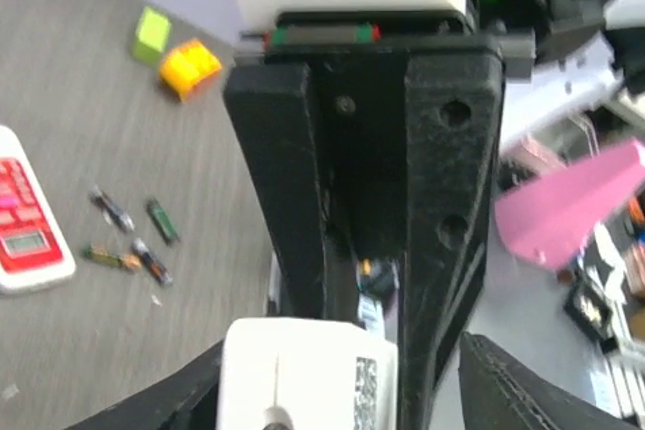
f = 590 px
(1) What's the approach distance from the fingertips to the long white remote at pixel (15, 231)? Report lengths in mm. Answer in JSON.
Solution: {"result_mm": 209}
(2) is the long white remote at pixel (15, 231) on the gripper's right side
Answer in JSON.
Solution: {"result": false}
